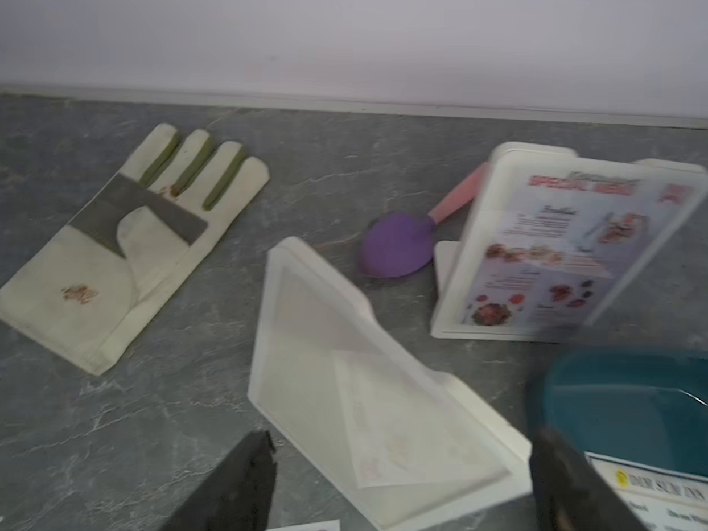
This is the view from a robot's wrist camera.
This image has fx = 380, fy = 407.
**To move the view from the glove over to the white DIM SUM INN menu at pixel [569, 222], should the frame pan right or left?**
right

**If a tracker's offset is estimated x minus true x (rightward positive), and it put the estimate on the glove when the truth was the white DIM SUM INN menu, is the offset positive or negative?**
negative

